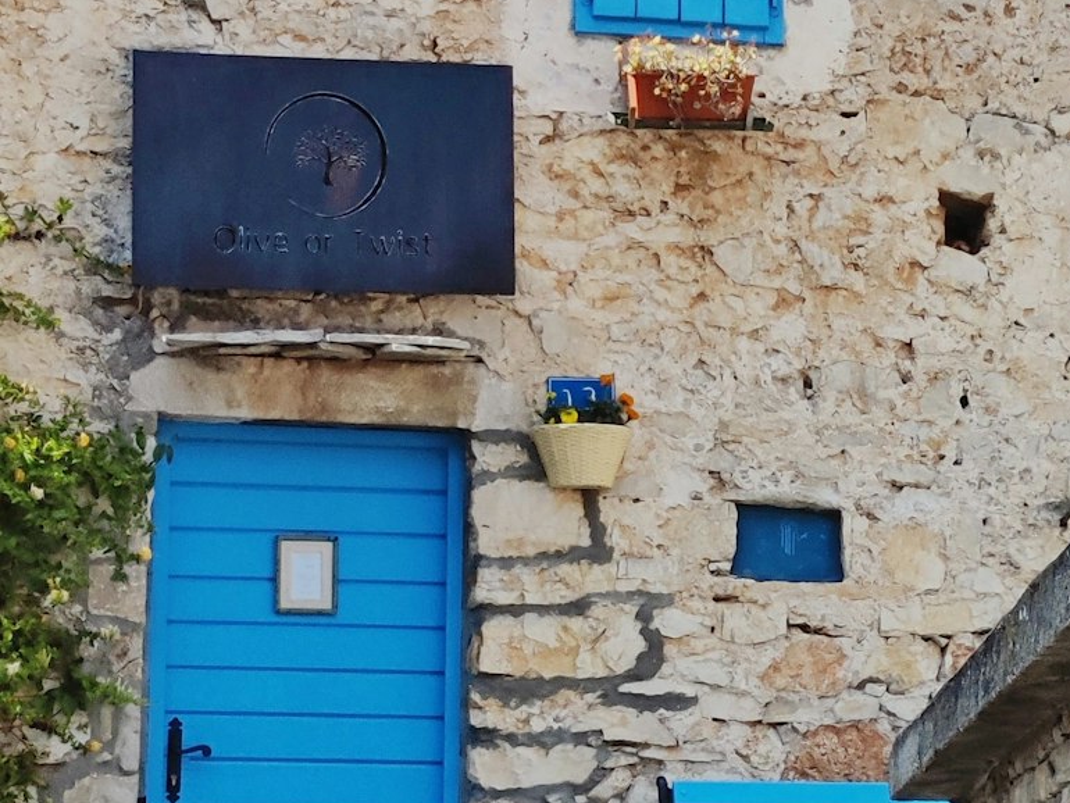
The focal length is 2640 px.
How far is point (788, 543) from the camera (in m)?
8.398
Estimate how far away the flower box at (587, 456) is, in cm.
812.5
